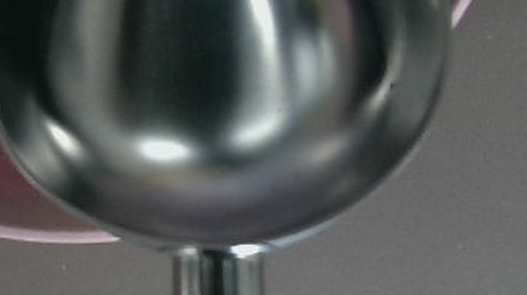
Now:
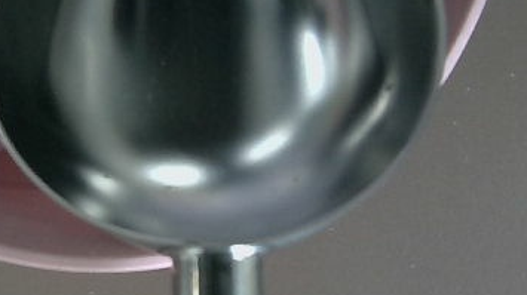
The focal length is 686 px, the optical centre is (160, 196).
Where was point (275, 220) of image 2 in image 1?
moved
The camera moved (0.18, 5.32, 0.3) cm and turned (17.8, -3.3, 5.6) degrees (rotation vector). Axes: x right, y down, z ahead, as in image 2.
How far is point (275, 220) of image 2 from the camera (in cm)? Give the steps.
Match in image 1: it moved, so can't triangulate
Estimated depth ~ 12.5 cm
